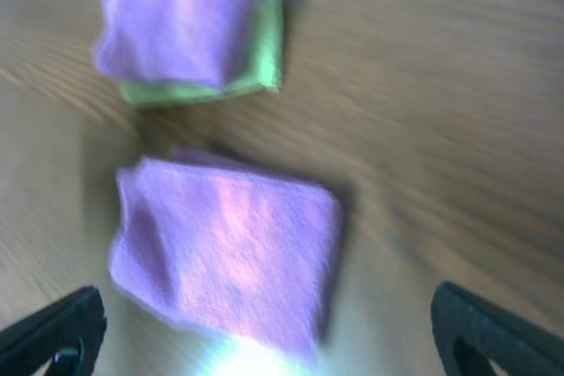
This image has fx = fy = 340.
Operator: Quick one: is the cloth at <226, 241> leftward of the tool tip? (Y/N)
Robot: Y
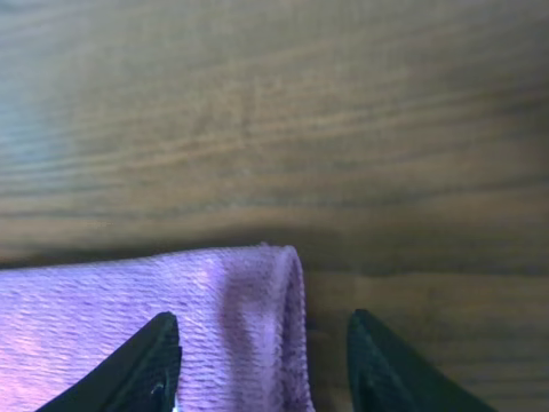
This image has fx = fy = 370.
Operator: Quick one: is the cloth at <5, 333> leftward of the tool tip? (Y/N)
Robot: Y
